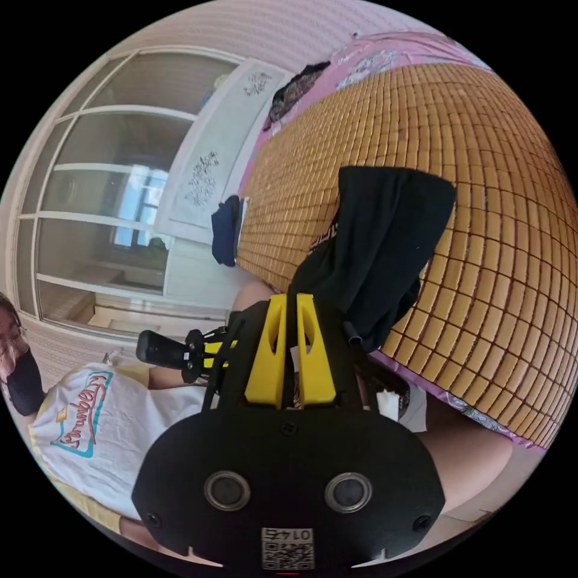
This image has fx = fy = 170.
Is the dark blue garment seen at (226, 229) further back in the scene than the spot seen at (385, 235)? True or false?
True
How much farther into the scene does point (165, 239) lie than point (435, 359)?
35.8 in
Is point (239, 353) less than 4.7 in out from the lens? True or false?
True
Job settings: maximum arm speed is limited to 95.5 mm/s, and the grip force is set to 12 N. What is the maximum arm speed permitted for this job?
The maximum arm speed permitted is 95.5 mm/s.
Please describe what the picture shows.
A fisheye view shows a black gripper with yellow jaws in front of a bed covered by a tiled brown mat, with dark garments lying on it and a person in a white printed shirt at the left.
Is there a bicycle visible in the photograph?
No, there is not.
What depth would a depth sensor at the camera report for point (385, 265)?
7.4 in
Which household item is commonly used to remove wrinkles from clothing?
A clothes iron.
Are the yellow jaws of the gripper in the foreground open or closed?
The gripper's yellow jaws are closed or very nearly so.
